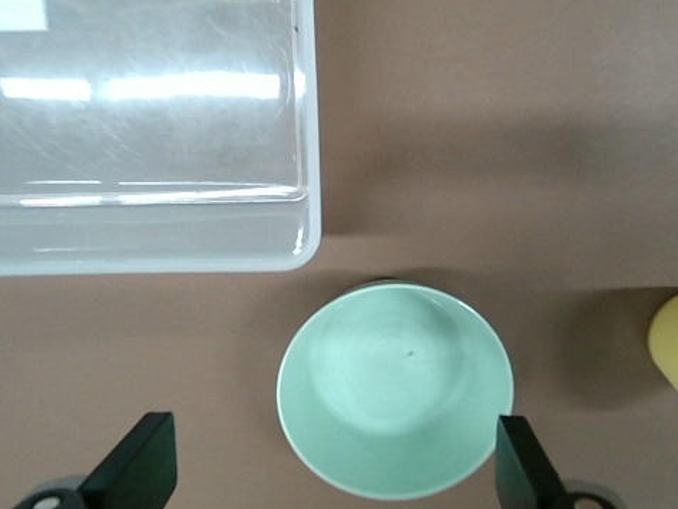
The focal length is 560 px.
The picture puts the point at (17, 134) at a depth of 298 millimeters.
Measured in 3D, the distance from the point at (17, 134) to the point at (578, 204) is 303 millimeters.
The point at (525, 207) has a depth from the camera of 300 millimeters.
The picture puts the point at (370, 253) at a depth of 310 millimeters.
From the lens, the point at (462, 141) is about 293 millimeters away.
The actual distance between the point at (525, 207) and the point at (370, 253) is close to 89 millimeters.
The picture puts the point at (227, 476) at a depth of 346 millimeters.
The distance between the lens and the point at (578, 204) is 299 millimeters.
